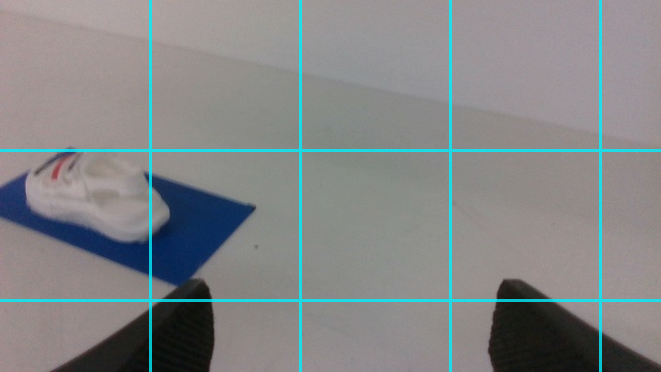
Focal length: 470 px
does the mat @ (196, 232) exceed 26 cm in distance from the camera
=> Yep
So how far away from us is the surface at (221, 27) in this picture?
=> 65.3 cm
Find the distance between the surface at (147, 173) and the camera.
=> 42.7 cm
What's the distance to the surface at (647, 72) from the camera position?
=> 52.9 cm
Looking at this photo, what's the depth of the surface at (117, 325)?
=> 29.4 cm
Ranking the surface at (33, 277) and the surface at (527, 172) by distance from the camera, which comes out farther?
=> The surface at (527, 172)
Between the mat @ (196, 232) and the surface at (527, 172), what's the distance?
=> 33.5 cm
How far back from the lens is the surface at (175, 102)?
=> 53.2 cm
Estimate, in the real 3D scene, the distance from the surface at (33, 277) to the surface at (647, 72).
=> 62.8 cm
